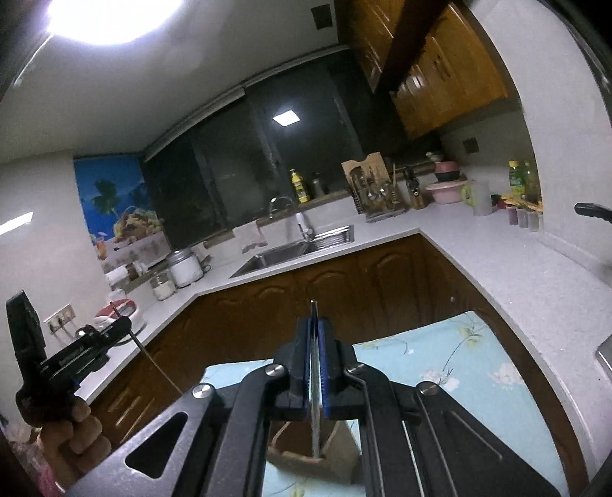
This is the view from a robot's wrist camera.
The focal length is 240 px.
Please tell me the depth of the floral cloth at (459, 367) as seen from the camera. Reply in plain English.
Maybe 0.36 m.
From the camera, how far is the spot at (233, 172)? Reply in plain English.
I'd estimate 1.89 m.
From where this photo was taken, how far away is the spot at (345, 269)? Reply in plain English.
Maybe 1.24 m.
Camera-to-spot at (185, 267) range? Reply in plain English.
Roughly 1.71 m from the viewpoint.
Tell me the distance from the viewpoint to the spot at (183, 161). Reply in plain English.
The spot at (183, 161) sits about 1.91 m away.
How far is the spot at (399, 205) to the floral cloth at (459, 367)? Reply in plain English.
roughly 1.28 m
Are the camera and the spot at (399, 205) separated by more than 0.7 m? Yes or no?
yes
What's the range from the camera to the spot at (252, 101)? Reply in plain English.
The camera is 1.64 m from the spot at (252, 101).
